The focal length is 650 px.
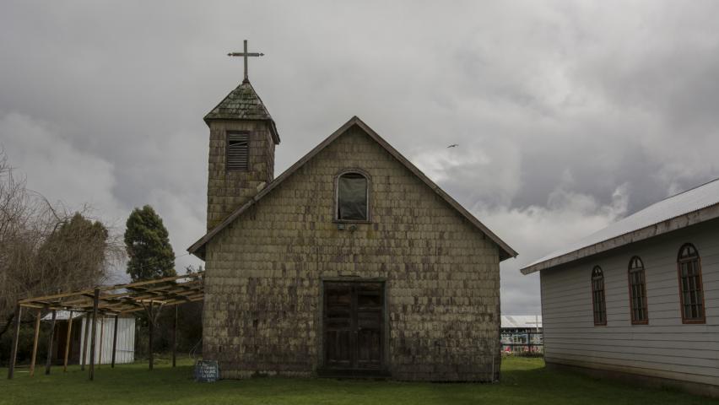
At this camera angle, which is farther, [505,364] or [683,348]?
[505,364]

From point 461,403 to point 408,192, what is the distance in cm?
639

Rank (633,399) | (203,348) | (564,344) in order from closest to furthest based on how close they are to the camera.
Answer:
(633,399) → (203,348) → (564,344)

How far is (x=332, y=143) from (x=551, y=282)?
9.83m

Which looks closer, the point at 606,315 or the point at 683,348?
the point at 683,348

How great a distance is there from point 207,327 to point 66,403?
4225 mm

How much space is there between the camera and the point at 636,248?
15754 millimetres

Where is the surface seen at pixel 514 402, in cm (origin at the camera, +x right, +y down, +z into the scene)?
(310, 401, 1296)

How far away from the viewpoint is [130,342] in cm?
2944

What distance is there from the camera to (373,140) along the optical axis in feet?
57.9

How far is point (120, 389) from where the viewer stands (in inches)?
609

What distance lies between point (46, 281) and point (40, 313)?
6.44m

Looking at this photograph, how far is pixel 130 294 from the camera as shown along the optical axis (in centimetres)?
1877

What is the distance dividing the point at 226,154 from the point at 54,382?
7785 millimetres

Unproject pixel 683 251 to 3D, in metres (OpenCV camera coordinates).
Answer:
(6.87, 1.03, 13.70)

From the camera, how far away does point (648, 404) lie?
12.4m

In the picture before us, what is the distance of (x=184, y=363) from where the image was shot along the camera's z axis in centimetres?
2702

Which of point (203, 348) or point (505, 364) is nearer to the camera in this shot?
point (203, 348)

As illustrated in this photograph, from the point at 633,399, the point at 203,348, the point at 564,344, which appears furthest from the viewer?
the point at 564,344

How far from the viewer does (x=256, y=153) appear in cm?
1916

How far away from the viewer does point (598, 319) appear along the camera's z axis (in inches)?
716

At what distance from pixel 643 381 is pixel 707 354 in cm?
295

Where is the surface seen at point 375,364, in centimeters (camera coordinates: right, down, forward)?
(43, 419, 1680)
